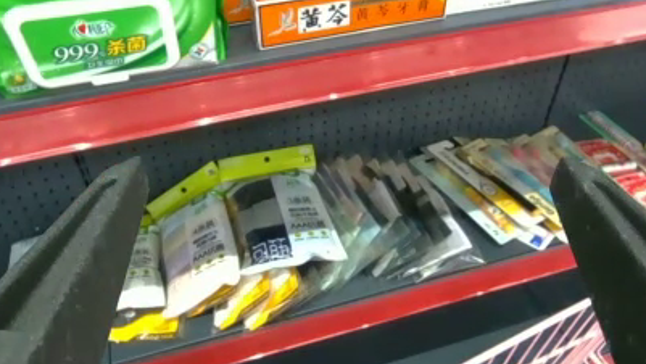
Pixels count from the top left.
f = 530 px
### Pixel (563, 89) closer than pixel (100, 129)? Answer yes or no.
no

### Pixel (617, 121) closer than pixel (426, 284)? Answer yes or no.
no

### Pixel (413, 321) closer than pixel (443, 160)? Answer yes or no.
no

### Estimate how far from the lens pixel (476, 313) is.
roughly 113.8 cm

